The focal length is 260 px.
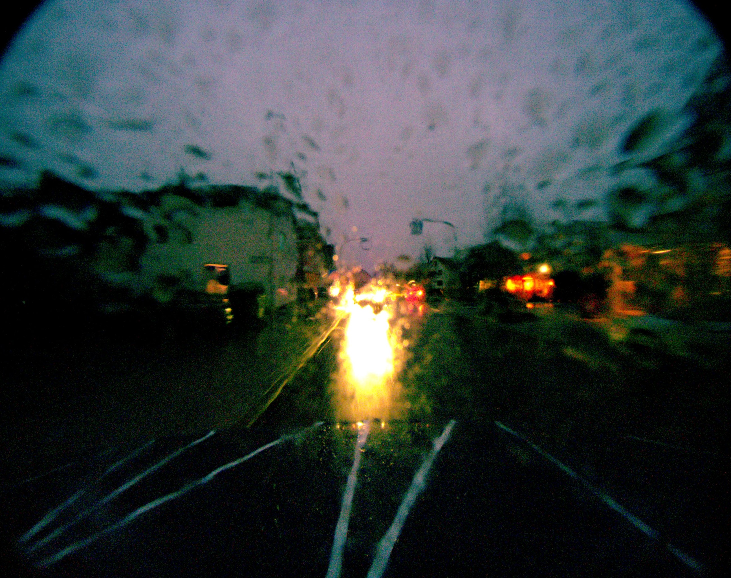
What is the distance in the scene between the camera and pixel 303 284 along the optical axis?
27576 mm

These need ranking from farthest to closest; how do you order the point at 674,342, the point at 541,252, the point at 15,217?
the point at 541,252 → the point at 15,217 → the point at 674,342

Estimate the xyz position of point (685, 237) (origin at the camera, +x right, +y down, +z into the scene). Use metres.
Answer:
(10.71, -1.82, 8.63)

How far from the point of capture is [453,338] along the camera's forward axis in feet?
26.4

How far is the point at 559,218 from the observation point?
41664 millimetres

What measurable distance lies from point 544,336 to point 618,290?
740cm

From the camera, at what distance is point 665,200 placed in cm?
908

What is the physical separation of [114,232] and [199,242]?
5149 millimetres

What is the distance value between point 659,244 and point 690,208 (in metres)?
1.33

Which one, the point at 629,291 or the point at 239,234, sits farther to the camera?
the point at 239,234

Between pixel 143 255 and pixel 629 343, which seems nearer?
pixel 629 343

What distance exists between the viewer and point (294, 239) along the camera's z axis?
2206 cm

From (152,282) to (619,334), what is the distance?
19858mm

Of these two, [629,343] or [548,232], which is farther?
[548,232]

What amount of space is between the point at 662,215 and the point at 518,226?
438 cm

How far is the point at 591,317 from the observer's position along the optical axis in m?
11.3

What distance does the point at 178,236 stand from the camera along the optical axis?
14615 millimetres

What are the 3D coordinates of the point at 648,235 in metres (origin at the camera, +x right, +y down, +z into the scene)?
(10.47, -2.10, 9.56)

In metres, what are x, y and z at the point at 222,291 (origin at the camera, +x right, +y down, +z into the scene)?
(-5.62, 0.00, 10.00)

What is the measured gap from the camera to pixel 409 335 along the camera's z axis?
859cm

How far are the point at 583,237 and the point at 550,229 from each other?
489cm

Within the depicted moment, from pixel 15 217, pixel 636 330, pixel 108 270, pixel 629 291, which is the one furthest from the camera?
pixel 108 270

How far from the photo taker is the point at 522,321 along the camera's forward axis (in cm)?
1102
